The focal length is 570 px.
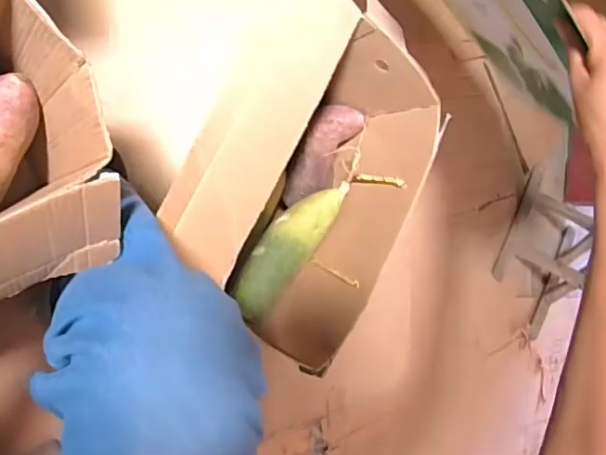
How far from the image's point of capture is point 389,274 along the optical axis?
0.969 meters

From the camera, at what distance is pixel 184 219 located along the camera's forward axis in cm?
47.3

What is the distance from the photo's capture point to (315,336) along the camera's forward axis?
0.607 metres

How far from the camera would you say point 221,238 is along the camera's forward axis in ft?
1.660
